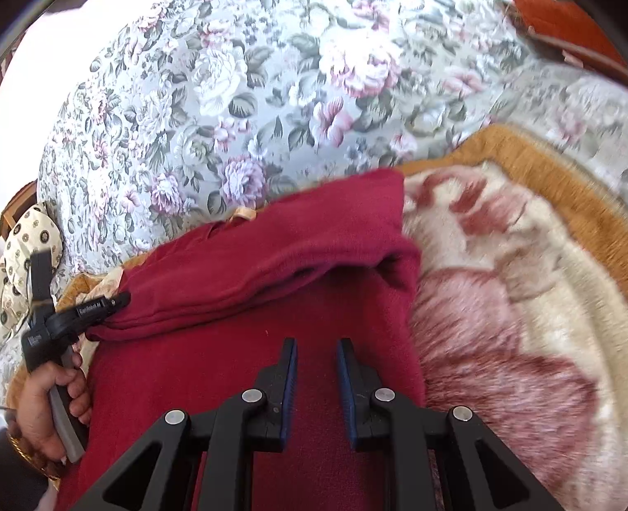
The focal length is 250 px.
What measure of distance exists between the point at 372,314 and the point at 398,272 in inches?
1.15

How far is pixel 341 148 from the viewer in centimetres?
32.2

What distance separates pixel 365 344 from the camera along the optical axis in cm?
11.3

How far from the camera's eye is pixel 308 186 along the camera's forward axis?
1.163ft

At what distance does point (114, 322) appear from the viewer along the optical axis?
20.2 cm

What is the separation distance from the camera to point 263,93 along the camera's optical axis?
316 mm

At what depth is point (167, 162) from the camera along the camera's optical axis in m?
0.369

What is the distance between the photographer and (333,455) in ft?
0.262

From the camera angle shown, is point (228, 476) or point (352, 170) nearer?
point (228, 476)

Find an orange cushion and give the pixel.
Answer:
[558,13]

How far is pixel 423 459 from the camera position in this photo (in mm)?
44

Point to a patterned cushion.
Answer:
(17, 253)

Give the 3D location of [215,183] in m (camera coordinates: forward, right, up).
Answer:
(0.367, -0.153, 0.116)

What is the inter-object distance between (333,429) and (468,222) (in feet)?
0.569

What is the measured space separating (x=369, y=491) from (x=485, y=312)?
104 mm

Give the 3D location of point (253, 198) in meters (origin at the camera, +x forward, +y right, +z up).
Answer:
(0.371, -0.090, 0.087)

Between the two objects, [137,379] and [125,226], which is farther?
[125,226]

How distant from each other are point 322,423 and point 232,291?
0.099 meters

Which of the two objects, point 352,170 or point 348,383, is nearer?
point 348,383
